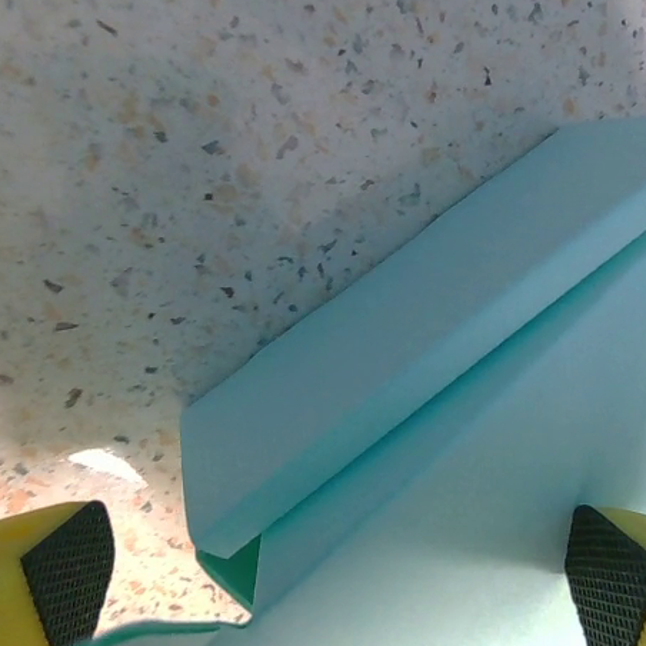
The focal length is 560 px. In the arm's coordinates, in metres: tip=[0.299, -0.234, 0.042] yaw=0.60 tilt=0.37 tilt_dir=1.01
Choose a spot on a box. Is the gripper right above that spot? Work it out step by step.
Box: at (445, 345)
Spot straight below the gripper: (337, 533)
Gap right in the picture ≈ 0.014 m
Gap up in the picture ≈ 0.035 m
Picture right, in the arm's axes = (cos(yaw), sin(yaw)) = (cos(0.60), sin(0.60)) = (0.825, 0.565)
Picture up, in the arm's axes = (-sin(yaw), cos(yaw)) = (-0.565, 0.825)
Move = gap right * picture right + gap up * picture up = 0.014 * (0.825, 0.565) + 0.035 * (-0.565, 0.825) = (-0.008, 0.037) m
New position = tip + move = (0.299, -0.234) + (-0.008, 0.037) = (0.291, -0.197) m
Length of the move = sqrt((-0.008)^2 + 0.037^2) = 0.038 m
Lined up (within 0.02 m)? 0.038 >= 0.02, so no
